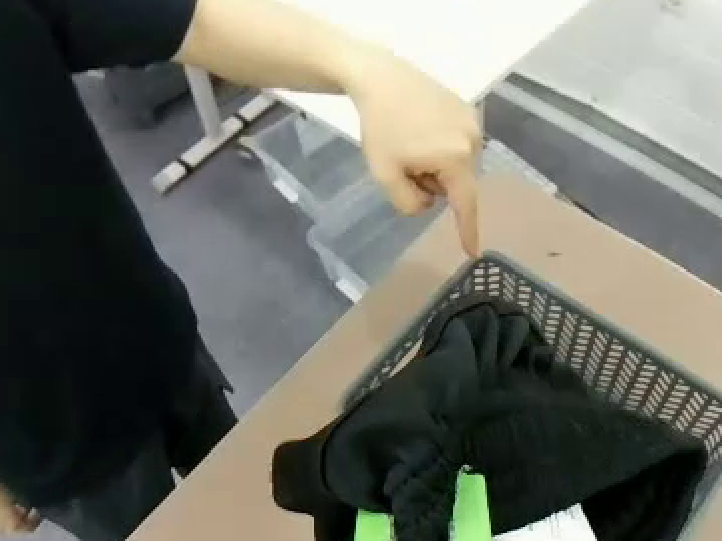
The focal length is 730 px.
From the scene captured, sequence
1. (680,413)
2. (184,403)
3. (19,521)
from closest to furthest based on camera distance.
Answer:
(680,413) → (19,521) → (184,403)

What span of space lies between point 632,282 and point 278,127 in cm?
145.9

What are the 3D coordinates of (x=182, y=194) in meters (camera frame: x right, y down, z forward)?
(-0.546, -0.233, 2.172)

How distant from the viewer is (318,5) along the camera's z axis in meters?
1.170

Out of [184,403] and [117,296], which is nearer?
[117,296]

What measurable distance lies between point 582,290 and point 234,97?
5.989 ft

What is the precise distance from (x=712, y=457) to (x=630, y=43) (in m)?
1.462

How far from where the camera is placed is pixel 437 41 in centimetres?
108.0

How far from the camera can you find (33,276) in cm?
61.4

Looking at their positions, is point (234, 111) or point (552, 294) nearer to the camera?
point (552, 294)

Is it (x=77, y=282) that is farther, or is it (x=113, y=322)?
(x=113, y=322)

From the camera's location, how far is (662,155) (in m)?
1.944

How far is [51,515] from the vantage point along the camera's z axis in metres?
0.856

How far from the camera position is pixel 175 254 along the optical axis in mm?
2046

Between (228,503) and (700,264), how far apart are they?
150.3 cm

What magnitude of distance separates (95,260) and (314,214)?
1282 millimetres

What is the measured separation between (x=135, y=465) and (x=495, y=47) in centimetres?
78.3

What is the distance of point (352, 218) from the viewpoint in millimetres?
1869

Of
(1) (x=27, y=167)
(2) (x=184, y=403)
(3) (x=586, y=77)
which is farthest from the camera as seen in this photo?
(3) (x=586, y=77)

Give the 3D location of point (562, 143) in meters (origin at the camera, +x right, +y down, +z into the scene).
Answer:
(0.588, -0.374, 2.066)

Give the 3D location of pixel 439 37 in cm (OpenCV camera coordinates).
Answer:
(11.9, -36.1, 108.4)

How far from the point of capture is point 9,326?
609 millimetres

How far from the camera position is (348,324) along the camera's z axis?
809 millimetres
